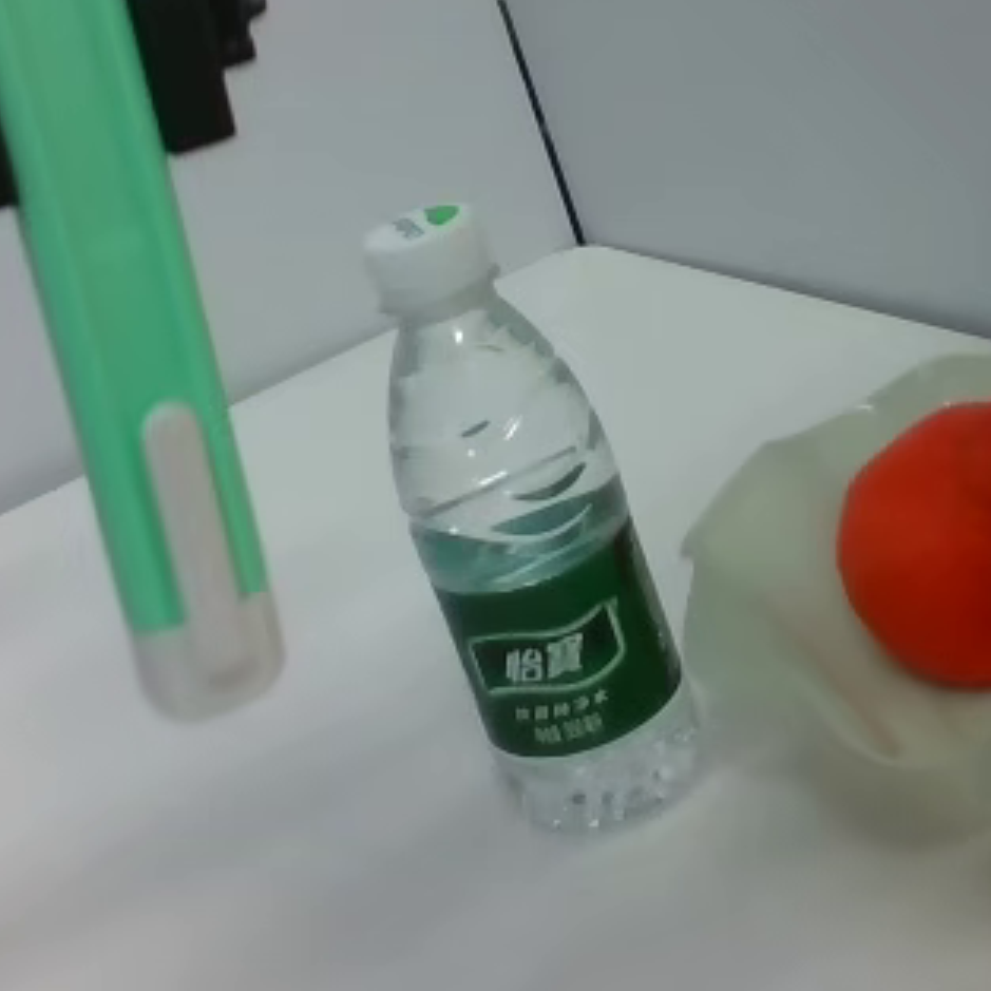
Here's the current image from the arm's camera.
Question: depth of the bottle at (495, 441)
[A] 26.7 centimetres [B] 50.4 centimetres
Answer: [B]

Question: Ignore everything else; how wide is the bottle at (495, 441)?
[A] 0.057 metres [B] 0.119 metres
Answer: [A]

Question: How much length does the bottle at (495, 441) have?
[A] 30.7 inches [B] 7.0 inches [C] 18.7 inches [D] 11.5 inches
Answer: [B]

